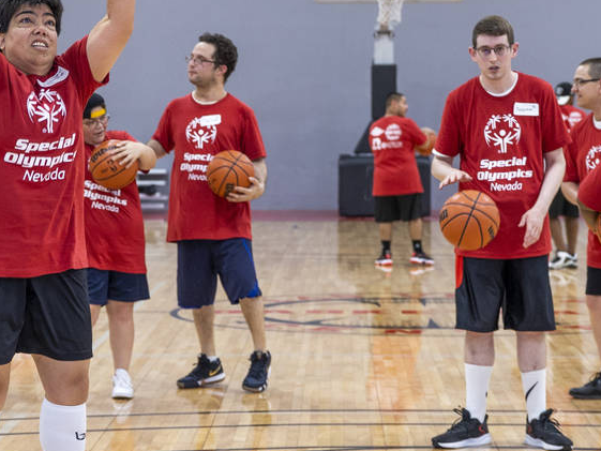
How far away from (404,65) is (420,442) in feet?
44.6

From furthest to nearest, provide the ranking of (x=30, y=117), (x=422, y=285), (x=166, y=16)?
(x=166, y=16) → (x=422, y=285) → (x=30, y=117)

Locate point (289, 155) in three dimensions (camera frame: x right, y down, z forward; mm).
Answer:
(-167, -1178, 18325)

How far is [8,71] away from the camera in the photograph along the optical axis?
10.9ft

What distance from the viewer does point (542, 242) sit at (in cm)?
486

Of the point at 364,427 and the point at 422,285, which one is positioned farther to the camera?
the point at 422,285

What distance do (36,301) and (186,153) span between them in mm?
2659

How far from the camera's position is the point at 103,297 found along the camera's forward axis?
593 centimetres

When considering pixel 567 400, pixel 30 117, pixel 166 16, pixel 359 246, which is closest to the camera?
pixel 30 117

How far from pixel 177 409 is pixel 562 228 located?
25.8 feet

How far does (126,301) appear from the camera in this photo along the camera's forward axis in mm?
5932

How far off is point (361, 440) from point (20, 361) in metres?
2.81

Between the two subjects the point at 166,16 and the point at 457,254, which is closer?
the point at 457,254

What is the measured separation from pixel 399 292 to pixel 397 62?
9090 mm

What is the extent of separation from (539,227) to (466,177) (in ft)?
1.31

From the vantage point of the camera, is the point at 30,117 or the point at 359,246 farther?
the point at 359,246

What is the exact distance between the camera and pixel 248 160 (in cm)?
589

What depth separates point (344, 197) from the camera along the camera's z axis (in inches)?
663

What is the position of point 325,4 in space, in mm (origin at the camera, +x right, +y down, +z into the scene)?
(418, -3694, 18032)

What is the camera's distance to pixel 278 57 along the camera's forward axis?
18.1 m

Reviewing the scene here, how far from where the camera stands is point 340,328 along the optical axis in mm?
8007

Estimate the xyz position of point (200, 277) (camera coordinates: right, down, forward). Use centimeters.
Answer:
(-54, 29, 606)

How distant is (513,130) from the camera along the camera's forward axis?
4.81 metres
